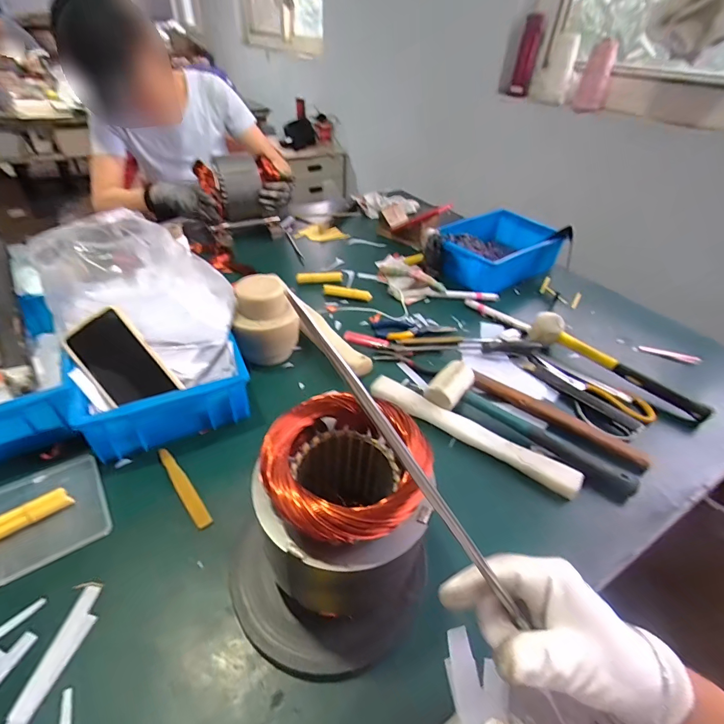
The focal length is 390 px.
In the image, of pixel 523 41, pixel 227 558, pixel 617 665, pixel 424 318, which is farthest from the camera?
pixel 523 41

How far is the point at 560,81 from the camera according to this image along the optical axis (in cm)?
129.8

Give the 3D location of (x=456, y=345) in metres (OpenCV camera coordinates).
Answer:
(0.170, -0.029, 0.706)

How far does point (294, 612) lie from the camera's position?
36.9 centimetres

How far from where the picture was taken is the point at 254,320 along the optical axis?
59.0 centimetres

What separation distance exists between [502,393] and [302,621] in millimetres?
416

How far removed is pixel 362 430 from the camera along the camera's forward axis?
364 mm

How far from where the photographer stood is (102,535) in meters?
0.424

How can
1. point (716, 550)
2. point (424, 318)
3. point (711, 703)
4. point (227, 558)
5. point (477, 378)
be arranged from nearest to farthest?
1. point (711, 703)
2. point (227, 558)
3. point (477, 378)
4. point (424, 318)
5. point (716, 550)

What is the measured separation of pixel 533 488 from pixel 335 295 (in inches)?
20.55

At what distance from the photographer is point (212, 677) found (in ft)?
1.103

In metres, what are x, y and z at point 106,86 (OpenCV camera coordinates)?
(-0.627, -0.677, 0.963)

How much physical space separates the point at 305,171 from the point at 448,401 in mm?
2453

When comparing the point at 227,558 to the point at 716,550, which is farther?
the point at 716,550

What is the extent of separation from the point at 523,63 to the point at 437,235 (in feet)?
3.317

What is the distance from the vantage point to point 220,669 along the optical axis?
0.340 m

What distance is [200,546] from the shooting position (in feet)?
1.366

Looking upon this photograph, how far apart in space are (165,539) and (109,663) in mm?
108

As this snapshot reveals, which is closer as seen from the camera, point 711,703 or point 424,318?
point 711,703

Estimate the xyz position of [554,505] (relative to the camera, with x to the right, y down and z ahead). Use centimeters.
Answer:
(24.5, 18.3, 49.9)

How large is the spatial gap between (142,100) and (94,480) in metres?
1.052

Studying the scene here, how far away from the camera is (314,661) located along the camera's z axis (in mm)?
346
